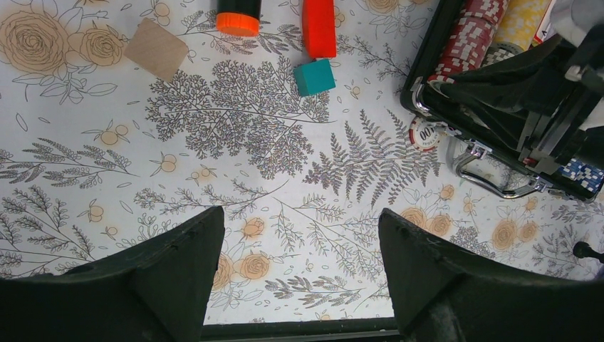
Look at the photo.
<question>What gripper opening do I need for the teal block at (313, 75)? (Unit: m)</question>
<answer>roughly 0.030 metres</answer>
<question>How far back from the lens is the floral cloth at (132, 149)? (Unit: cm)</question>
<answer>roughly 24.4 centimetres</answer>
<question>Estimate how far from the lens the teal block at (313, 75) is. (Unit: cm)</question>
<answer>roughly 25.1 centimetres</answer>
